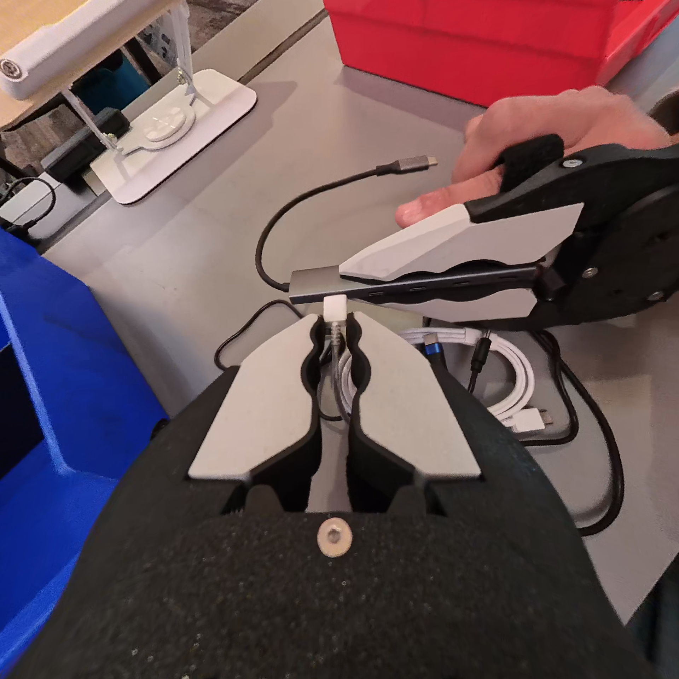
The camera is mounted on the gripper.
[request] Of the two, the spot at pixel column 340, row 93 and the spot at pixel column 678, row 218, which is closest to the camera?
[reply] spot at pixel column 678, row 218
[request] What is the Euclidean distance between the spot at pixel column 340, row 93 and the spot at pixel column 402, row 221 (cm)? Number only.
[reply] 30.4
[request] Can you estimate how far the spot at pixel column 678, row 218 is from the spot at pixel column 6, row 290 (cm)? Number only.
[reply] 34.5
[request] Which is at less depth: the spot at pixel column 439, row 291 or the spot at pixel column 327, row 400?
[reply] spot at pixel column 439, row 291
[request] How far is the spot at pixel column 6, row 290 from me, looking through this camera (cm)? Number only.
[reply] 17.8
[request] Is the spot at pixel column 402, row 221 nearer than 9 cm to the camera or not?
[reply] no
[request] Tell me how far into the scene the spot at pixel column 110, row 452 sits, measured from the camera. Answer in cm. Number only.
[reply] 14.2
